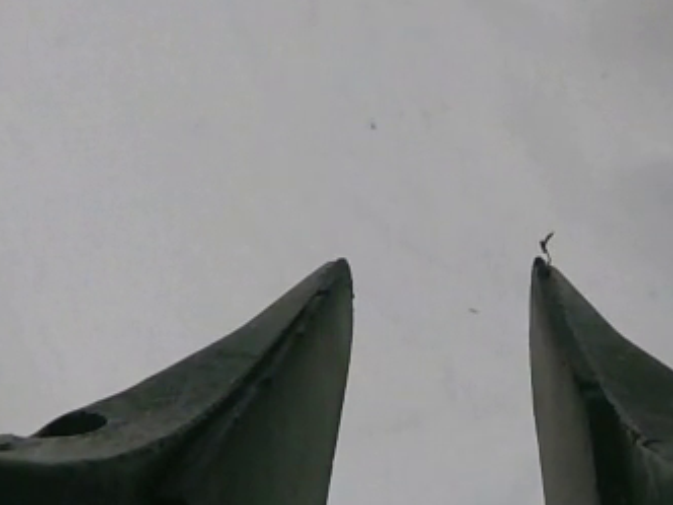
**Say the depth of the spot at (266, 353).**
10.3 cm

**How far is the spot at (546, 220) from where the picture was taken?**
22.9 cm

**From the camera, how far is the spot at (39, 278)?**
36.1 cm

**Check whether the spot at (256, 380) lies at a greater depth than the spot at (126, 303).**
no

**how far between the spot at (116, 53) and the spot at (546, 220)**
16.5 cm

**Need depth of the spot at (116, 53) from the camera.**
29.4 cm

